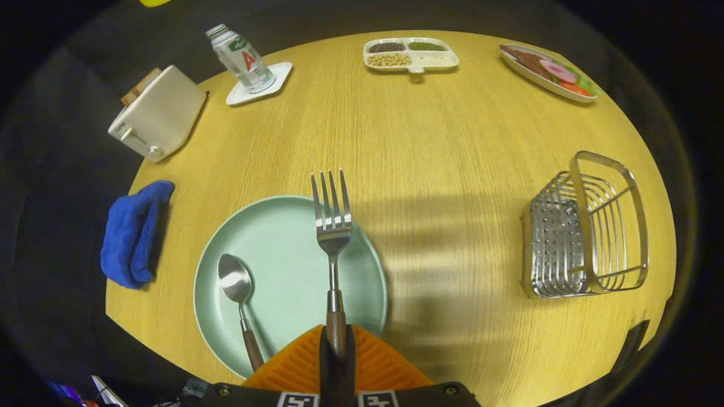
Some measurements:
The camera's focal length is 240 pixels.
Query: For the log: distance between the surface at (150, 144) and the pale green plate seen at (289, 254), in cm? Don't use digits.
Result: Thirty-nine centimetres.
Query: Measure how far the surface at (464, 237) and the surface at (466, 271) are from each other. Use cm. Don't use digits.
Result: Four centimetres.
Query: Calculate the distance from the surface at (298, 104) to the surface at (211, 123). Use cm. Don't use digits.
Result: Twenty centimetres.
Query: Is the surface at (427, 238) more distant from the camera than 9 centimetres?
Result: Yes.
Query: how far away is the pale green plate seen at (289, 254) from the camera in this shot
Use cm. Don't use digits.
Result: Twenty-two centimetres.
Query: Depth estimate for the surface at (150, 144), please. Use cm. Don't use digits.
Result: Thirty centimetres.
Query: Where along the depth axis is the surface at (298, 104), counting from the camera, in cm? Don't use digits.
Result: Thirty-five centimetres.
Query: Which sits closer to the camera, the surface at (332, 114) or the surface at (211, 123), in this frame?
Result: The surface at (332, 114).
